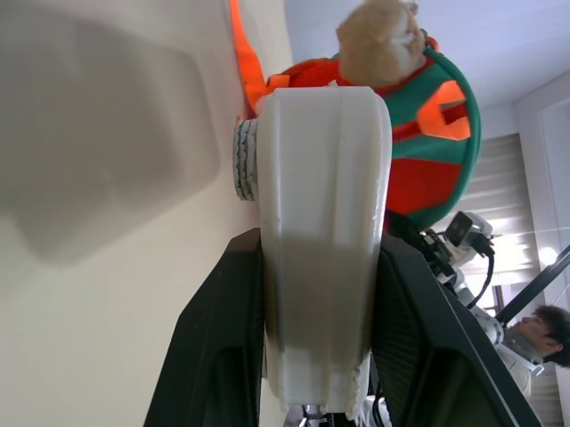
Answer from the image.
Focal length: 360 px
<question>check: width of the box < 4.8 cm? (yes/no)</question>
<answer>Yes.</answer>
